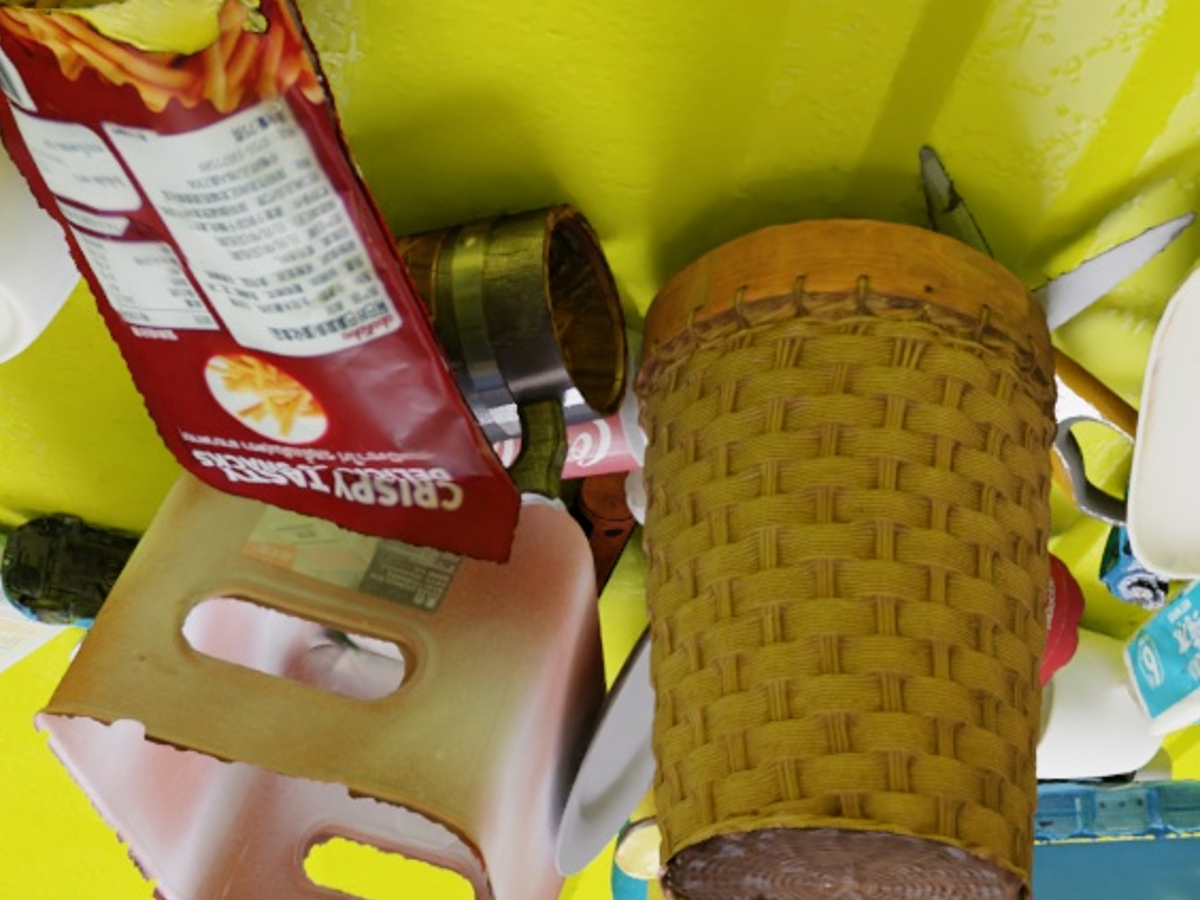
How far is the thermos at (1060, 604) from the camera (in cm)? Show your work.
Edges: (631, 471), (1076, 647)
Physical size across the view: about 20.8 cm
Size in pixels = sqrt((1076 - 631)^2 + (647 - 471)^2) = 479 px
Focal length: about 1950 px
Distance = focal length * physical size / size in pixels = 1950 * 20.8 / 479 = 84.7 cm
